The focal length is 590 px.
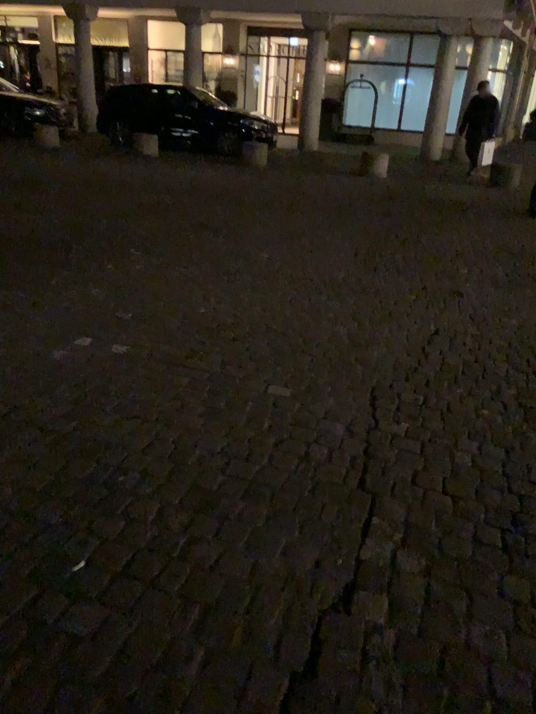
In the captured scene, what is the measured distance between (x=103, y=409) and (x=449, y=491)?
1.35 metres

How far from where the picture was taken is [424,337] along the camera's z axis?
341 centimetres

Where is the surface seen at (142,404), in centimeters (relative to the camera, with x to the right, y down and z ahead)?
(-51, 23, 244)

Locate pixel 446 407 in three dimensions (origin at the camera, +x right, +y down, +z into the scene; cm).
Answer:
(80, 26, 263)

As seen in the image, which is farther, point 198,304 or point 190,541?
point 198,304

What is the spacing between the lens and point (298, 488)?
2.01 m

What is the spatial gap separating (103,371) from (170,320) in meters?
0.73

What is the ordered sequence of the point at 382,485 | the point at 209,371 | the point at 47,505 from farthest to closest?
the point at 209,371 → the point at 382,485 → the point at 47,505

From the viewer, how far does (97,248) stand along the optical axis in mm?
4648

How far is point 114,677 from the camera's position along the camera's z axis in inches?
51.7

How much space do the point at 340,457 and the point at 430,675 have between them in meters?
0.90

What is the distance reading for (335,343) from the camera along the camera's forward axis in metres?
3.23

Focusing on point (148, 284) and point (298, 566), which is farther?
point (148, 284)

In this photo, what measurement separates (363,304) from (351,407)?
146cm

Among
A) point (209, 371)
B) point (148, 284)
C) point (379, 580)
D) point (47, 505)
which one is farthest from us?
point (148, 284)

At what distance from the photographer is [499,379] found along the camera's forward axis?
295 centimetres

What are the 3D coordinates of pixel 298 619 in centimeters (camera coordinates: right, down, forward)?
(8, 68, 150)

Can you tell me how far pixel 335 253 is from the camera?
4980mm

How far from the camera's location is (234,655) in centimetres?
139

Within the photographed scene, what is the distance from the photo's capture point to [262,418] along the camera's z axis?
95.1 inches

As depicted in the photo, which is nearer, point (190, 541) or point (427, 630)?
point (427, 630)

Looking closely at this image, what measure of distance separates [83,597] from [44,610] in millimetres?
96

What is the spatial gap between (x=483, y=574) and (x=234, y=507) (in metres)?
0.76
